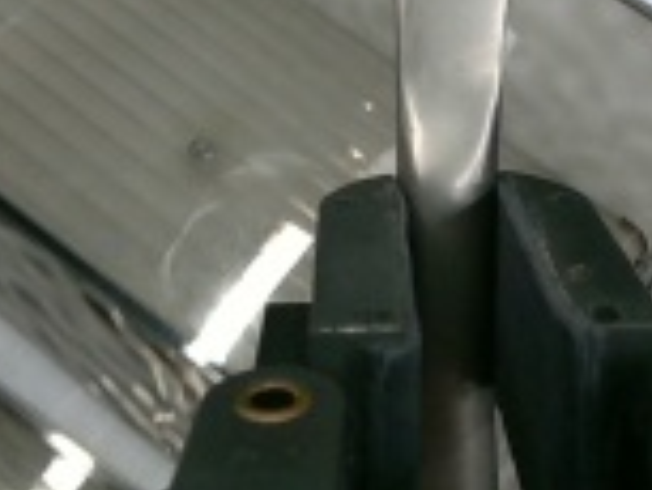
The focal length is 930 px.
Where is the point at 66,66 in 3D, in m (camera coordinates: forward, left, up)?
(0.291, 0.081, 0.057)

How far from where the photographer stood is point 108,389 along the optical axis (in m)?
0.235

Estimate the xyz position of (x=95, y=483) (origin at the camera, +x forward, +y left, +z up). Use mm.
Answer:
(232, 56, -58)

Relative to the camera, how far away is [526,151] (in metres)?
0.301

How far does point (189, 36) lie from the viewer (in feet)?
0.995

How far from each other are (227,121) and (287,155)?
0.022 meters

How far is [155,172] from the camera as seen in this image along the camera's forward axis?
278mm

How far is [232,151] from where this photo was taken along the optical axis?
0.285m

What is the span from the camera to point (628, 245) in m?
0.292

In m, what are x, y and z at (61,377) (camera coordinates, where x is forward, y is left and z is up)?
(0.247, 0.069, -0.034)

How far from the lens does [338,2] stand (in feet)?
1.013

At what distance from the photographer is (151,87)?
292 millimetres

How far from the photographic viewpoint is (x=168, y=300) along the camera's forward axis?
260 mm
